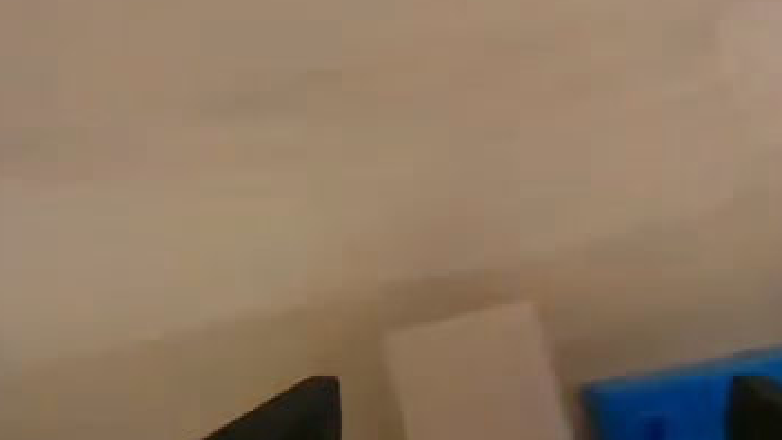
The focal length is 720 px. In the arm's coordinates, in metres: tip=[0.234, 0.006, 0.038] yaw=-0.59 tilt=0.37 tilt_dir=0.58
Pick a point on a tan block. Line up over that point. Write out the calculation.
Tan block: pixel (532, 412)
Where the gripper would land: (486, 382)
Offset right in the picture ≈ 0.009 m
Offset up in the picture ≈ -0.006 m
Picture right, in the arm's axes = (cos(yaw), sin(yaw)) = (cos(-0.59), sin(-0.59)) = (0.831, -0.556)
Picture up, in the arm's axes = (-sin(yaw), cos(yaw)) = (0.556, 0.831)
Move = offset right × picture right + offset up × picture up = 0.009 × (0.831, -0.556) + (-0.006) × (0.556, 0.831) = (0.004, -0.010) m
New position = tip + move = (0.234, 0.006) + (0.004, -0.010) = (0.238, -0.004) m
Length of the move = √(0.004² + (-0.010)²) = 0.011 m
Lined up already (within 0.02 m)? 0.011 < 0.02, so yes
